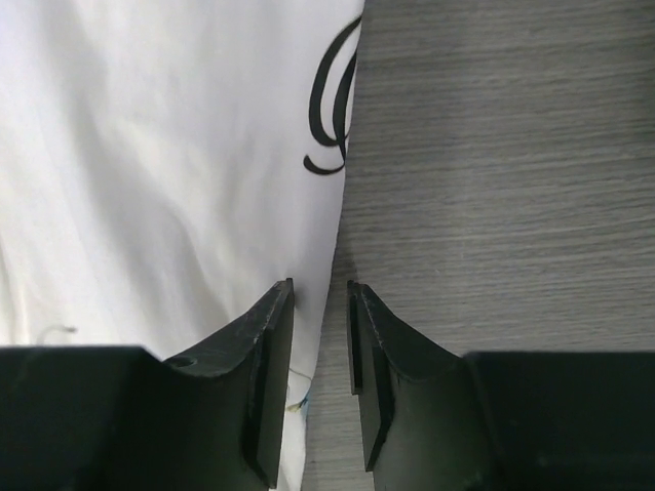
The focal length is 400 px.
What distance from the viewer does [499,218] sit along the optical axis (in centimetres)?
15.3

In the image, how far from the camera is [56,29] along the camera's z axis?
0.436 feet

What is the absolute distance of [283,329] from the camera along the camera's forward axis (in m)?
0.117

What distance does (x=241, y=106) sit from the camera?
0.137 metres

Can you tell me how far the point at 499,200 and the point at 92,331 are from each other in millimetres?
171

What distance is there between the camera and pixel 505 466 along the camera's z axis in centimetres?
3.0

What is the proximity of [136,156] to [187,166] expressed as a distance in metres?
0.018

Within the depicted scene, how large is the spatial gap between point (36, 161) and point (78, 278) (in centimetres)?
4.6

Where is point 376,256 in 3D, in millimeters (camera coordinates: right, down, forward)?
(19, 4, 158)

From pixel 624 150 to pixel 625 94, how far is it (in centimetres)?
1.9

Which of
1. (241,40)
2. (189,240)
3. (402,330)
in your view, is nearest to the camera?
(402,330)

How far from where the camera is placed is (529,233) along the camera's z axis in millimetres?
154

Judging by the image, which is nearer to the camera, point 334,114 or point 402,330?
point 402,330

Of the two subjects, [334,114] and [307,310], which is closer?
[334,114]

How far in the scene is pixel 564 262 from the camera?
0.157 m

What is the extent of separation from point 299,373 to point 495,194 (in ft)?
0.350

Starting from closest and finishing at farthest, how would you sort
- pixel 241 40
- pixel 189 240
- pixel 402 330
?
pixel 402 330, pixel 241 40, pixel 189 240

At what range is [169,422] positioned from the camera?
1.75 inches

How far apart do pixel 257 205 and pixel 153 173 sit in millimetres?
40

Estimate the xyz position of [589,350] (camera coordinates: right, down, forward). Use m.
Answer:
(0.110, 0.044, 0.166)

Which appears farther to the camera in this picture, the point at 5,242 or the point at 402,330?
the point at 5,242

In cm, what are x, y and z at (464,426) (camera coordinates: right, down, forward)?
(1.3, 1.7, 3.8)

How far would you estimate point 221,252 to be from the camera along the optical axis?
0.158 meters
